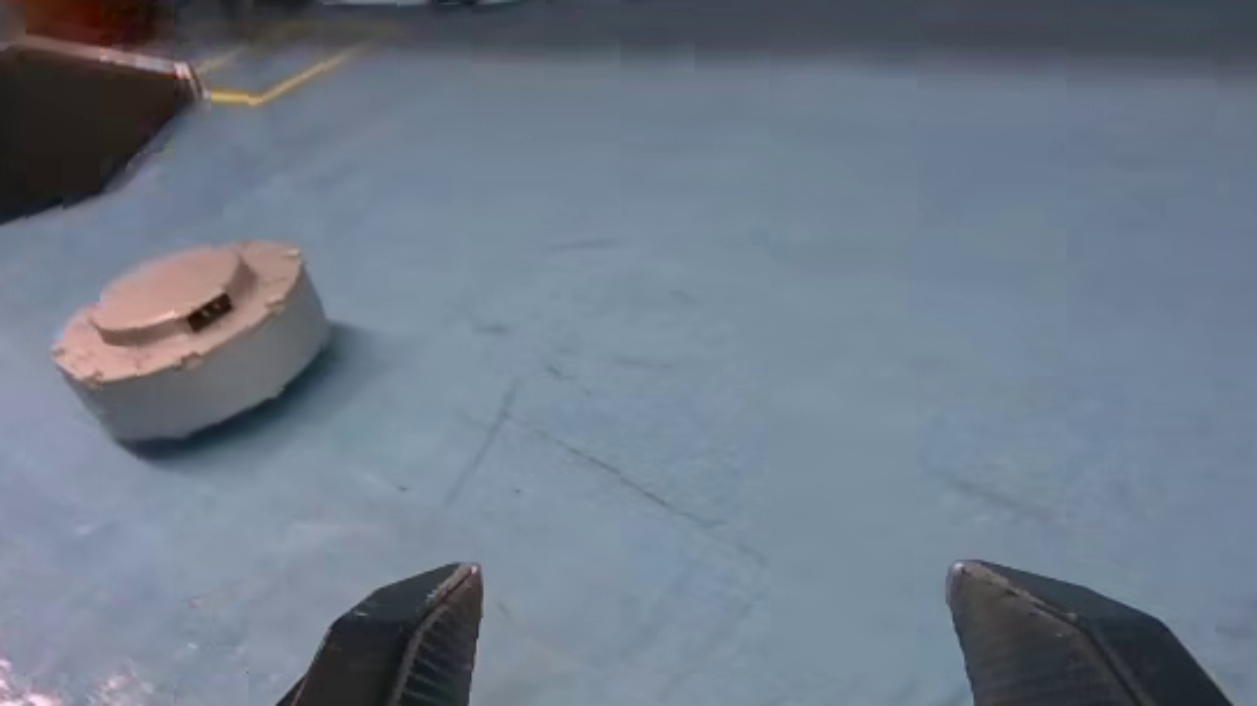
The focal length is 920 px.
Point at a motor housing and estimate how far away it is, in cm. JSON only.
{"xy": [191, 340], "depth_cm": 30.9}
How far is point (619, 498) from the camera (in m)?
0.269
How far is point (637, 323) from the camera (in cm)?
33.0
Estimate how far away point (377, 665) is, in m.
0.076
